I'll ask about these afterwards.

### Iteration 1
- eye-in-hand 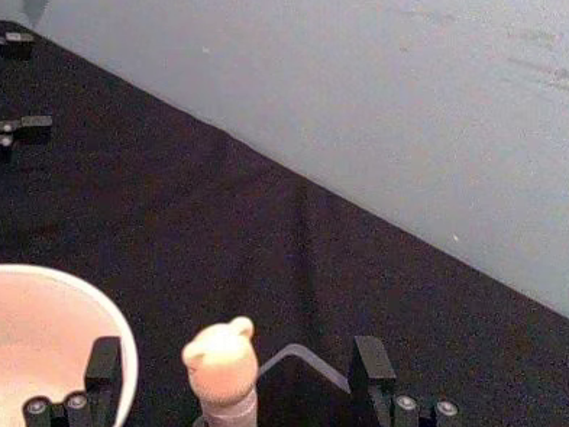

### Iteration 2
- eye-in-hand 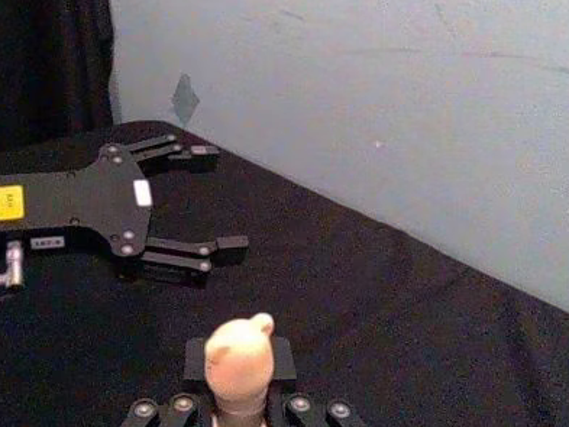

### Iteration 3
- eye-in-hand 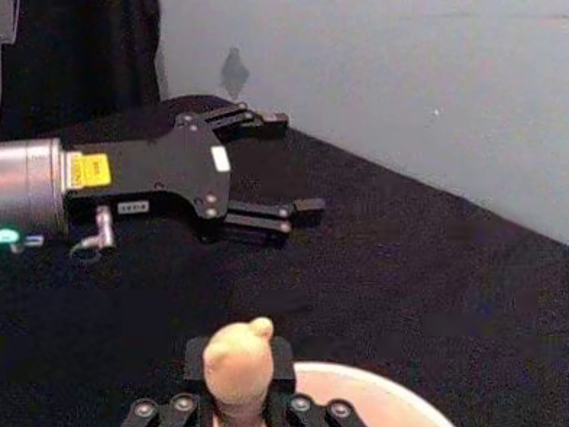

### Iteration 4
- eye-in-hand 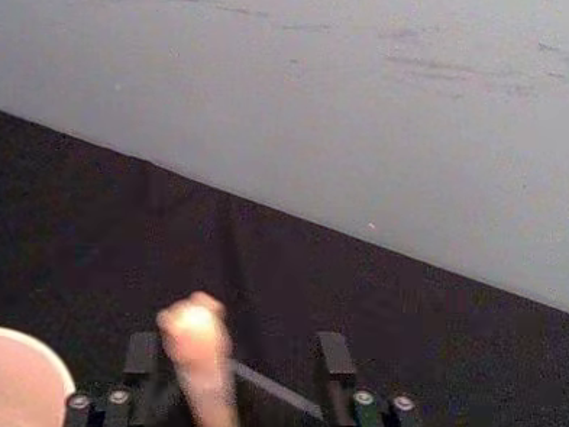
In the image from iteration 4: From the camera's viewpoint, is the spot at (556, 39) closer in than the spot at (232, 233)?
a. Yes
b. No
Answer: a
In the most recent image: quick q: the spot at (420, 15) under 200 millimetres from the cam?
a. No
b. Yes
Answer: a
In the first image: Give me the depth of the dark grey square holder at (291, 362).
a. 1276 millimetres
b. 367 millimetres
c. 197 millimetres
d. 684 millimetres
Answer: c
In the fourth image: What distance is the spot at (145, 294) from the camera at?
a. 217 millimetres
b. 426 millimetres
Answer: b
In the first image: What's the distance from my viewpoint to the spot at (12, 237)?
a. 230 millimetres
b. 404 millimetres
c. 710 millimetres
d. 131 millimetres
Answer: b
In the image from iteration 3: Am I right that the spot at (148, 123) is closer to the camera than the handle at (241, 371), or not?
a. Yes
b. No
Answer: b
